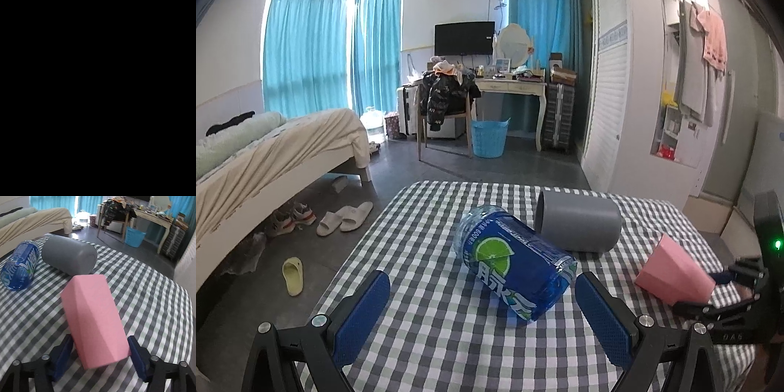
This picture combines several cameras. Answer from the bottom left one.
the checked tablecloth seen at (149, 296) distance to camera (inches)	8
the pink faceted cup seen at (93, 317) distance to camera (inches)	4
the pink faceted cup seen at (93, 317) measured width (inches)	2
